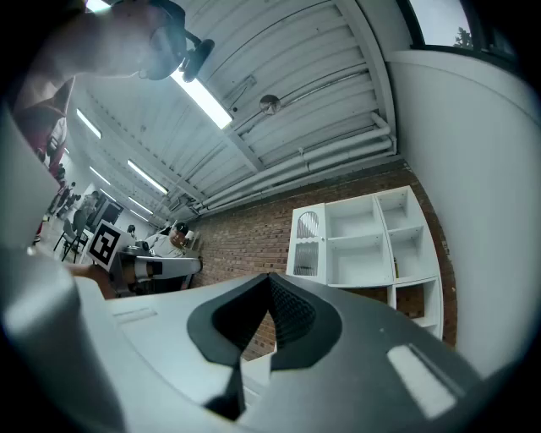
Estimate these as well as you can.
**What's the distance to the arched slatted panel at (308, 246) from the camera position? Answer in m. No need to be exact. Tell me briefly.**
In this image, the depth of the arched slatted panel at (308, 246) is roughly 1.04m.

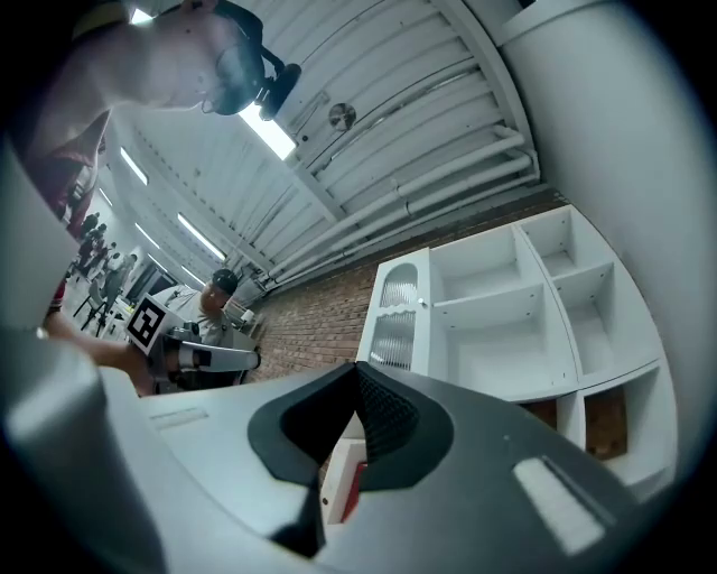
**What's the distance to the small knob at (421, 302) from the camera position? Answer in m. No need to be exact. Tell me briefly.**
In this image, the depth of the small knob at (421, 302) is roughly 0.62m.

